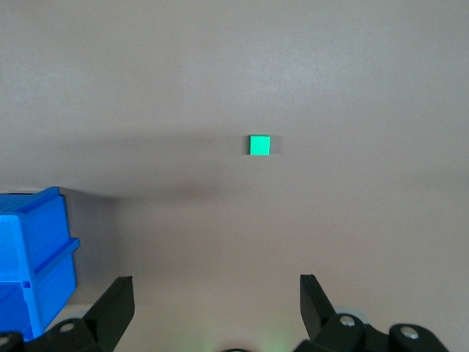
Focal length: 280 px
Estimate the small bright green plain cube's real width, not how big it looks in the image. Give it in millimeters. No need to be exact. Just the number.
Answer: 36
